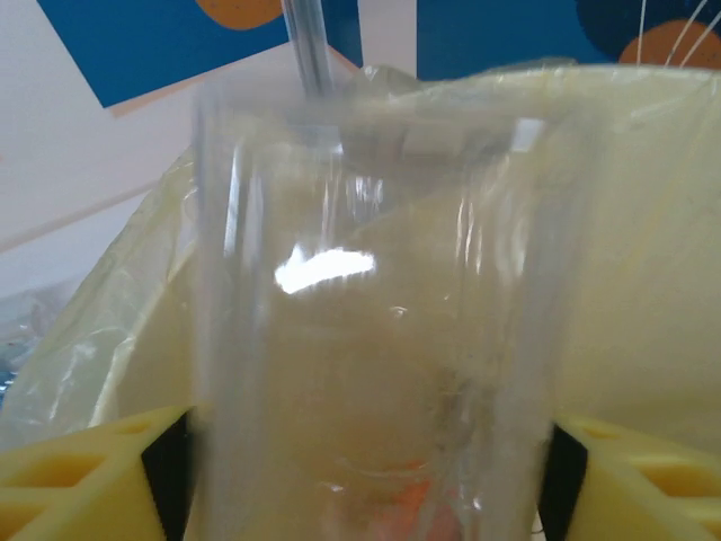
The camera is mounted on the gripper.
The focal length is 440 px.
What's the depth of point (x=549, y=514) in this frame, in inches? Its depth is about 3 in.
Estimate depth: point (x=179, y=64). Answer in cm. Its depth is about 55 cm.
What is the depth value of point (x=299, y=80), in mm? Its depth is about 638 mm.
